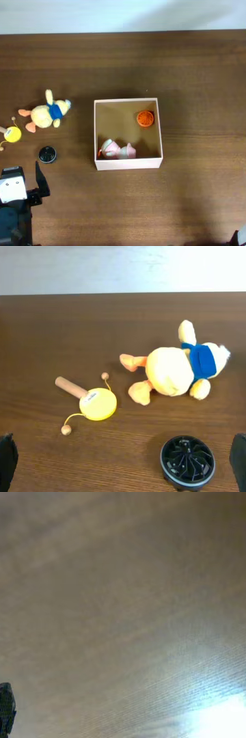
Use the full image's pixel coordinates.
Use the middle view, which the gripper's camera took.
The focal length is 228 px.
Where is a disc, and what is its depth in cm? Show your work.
Position in the image: (187, 461)
Edges: (161, 463), (214, 463)
Apparent size = 214 - 161 = 53 px
Actual size: about 5.1 cm
Distance = focal length * actual size / apparent size = 228 * 5.1 / 53 = 21.9 cm
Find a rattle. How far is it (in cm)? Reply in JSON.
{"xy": [89, 402], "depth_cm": 30.4}
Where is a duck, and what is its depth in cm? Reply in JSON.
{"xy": [177, 370], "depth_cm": 28.2}
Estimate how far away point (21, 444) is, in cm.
27.7
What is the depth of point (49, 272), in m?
0.62
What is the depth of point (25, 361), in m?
0.41
